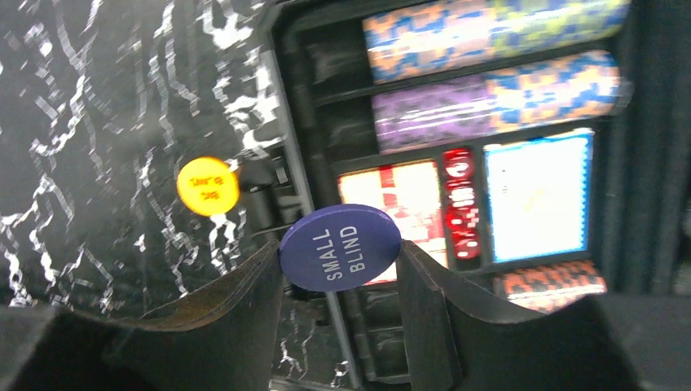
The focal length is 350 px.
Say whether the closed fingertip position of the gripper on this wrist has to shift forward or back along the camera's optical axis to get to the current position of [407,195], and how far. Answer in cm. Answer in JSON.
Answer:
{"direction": "forward", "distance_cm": 9.5}

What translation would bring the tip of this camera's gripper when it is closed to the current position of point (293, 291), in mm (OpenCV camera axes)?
(-36, 59, 146)

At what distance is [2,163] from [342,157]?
0.944 feet

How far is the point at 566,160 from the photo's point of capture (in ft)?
0.76

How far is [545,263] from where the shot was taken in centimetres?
26.7

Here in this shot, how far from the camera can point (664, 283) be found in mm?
227

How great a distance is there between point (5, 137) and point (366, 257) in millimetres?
324

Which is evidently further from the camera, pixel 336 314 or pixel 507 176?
pixel 336 314

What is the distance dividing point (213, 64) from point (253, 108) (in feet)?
0.13

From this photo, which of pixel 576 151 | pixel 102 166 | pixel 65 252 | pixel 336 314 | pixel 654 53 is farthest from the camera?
pixel 65 252

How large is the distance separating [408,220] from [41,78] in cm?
29.2

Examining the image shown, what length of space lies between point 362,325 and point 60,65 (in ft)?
0.99

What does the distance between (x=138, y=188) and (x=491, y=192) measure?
0.28 meters

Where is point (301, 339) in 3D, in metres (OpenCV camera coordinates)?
(-0.044, 0.138, 0.346)

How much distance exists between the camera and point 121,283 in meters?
0.33

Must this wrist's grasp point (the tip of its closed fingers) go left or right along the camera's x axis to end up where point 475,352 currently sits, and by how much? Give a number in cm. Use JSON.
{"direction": "right", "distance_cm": 2.8}

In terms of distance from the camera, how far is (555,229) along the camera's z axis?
9.98 inches

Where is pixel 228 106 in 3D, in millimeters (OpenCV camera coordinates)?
(-87, -69, 262)

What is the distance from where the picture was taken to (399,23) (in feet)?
0.64

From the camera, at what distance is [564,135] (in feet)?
0.75

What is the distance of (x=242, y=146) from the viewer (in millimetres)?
273

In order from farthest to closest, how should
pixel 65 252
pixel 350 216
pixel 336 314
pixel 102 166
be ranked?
pixel 65 252 → pixel 102 166 → pixel 336 314 → pixel 350 216

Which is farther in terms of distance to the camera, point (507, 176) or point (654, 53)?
point (507, 176)

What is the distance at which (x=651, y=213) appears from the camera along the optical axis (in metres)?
0.21

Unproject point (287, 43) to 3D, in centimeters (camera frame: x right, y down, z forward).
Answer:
(-3.4, -9.1, 20.5)

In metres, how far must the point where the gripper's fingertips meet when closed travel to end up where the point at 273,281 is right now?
0.04

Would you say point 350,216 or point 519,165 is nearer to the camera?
point 350,216
